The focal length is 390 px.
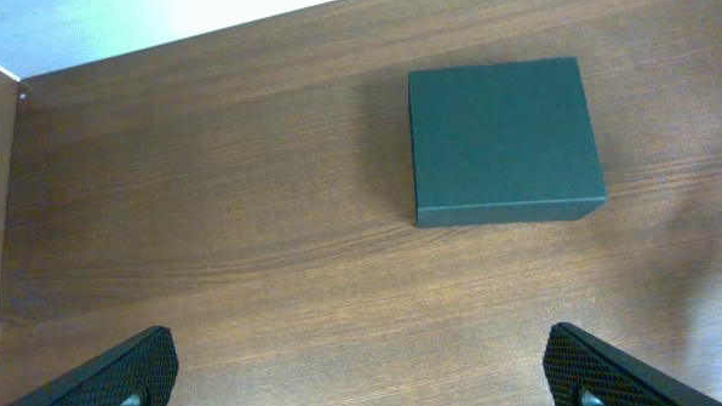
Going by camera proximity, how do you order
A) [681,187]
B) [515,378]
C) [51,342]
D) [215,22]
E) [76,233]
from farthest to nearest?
[215,22], [76,233], [51,342], [681,187], [515,378]

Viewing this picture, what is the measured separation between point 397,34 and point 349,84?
0.11 m

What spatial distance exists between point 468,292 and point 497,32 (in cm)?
38.8

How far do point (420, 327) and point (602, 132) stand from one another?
0.35 m

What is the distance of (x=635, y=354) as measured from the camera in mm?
443

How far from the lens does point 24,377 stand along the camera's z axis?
52.5cm

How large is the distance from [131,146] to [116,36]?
18.6 centimetres

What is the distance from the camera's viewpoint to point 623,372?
0.07 metres

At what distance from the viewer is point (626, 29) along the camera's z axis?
562 mm

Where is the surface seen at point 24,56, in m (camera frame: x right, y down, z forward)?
(-0.547, -0.239, 0.640)

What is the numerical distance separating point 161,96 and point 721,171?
2.622ft

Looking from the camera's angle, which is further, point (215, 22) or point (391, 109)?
point (215, 22)

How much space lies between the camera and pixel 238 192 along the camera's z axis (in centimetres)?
56.4

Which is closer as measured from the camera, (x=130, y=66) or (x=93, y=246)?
(x=93, y=246)

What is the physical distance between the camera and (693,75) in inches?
20.86

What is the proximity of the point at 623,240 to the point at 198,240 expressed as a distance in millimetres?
557

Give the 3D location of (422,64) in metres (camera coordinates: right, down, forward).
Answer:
(0.091, -0.206, 0.588)

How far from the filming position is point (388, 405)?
45.9 cm

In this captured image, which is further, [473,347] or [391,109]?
[391,109]

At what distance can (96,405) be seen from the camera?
0.07 m

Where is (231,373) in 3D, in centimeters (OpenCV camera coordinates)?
(-16.2, 21.5, 49.2)

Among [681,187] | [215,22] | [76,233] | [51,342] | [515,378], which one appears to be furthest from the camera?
[215,22]

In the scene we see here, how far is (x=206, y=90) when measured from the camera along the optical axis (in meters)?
0.62
